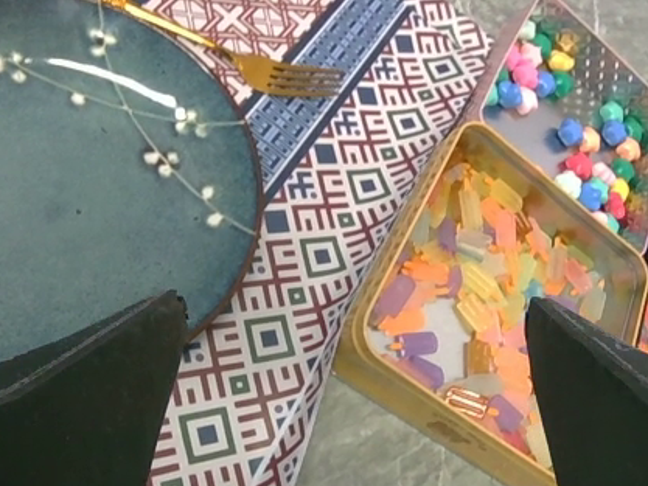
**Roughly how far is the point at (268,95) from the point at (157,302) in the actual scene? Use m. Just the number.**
0.283

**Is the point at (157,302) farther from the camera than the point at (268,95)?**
no

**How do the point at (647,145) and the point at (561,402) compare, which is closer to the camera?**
point at (561,402)

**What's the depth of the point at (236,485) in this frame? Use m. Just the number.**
0.316

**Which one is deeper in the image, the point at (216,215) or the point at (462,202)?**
point at (462,202)

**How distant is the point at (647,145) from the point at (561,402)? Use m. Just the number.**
0.487

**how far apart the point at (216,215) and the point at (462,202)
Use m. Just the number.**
0.169

